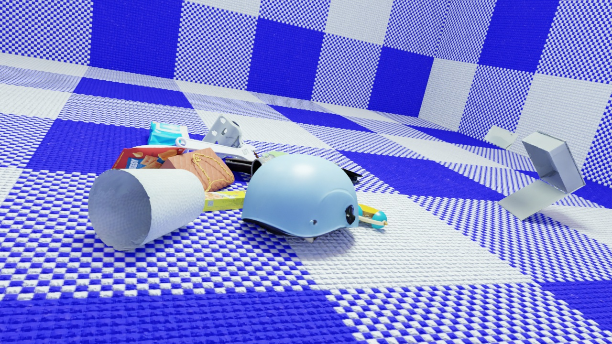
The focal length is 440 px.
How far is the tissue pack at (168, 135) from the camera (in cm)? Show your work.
Edge pixels: (149, 132), (188, 138)
Physical size across the line of sight ≈ 11.9 cm
Size in the image = sqrt((188 - 149)^2 + (138 - 132)^2) = 39 px
Depth = focal length * physical size / size in the image = 440 * 11.9 / 39 = 134.3 cm
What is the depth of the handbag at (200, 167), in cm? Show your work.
Edge pixels: (175, 155), (231, 183)
Physical size across the line of sight ≈ 14.8 cm
Size in the image = sqrt((231 - 175)^2 + (183 - 155)^2) = 63 px
Depth = focal length * physical size / size in the image = 440 * 14.8 / 63 = 103.4 cm
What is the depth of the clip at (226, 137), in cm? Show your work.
Edge pixels: (215, 120), (243, 146)
Physical size across the line of sight ≈ 11.3 cm
Size in the image = sqrt((243 - 215)^2 + (146 - 120)^2) = 38 px
Depth = focal length * physical size / size in the image = 440 * 11.3 / 38 = 130.8 cm
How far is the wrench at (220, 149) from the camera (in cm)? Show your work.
Edge pixels: (175, 144), (254, 153)
Physical size across the line of sight ≈ 21.4 cm
Size in the image = sqrt((254 - 175)^2 + (153 - 144)^2) = 80 px
Depth = focal length * physical size / size in the image = 440 * 21.4 / 80 = 117.7 cm
